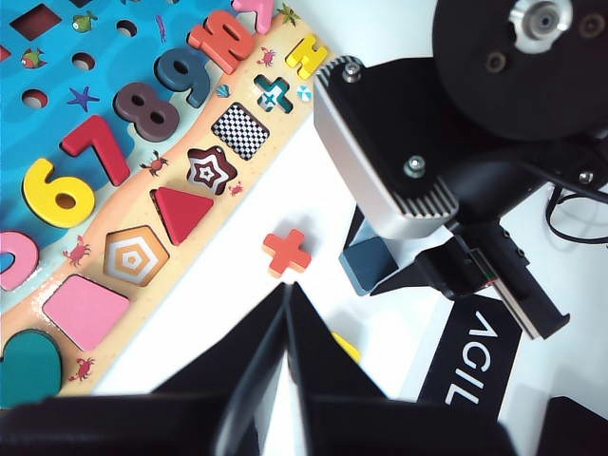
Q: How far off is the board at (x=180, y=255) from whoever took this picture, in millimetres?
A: 311 mm
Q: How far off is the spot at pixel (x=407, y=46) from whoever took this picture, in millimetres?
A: 464 mm
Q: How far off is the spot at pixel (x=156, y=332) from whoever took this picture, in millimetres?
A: 293 mm
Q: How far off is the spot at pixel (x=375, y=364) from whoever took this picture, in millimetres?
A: 332 mm
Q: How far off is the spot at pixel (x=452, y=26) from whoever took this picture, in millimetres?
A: 122 mm
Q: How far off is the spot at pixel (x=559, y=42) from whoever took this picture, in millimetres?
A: 109 mm
